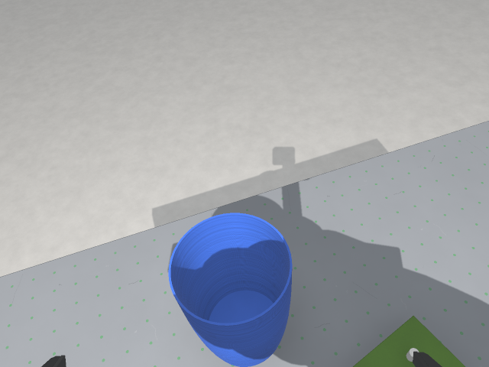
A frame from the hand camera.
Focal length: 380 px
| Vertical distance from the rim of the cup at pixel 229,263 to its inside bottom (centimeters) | 9.7 |
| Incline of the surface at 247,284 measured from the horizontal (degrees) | 81 |
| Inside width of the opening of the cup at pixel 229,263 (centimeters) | 6.8 |
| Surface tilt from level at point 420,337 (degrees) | 0 |
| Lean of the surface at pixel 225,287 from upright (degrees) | 8 |
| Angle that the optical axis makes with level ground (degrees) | 49 |
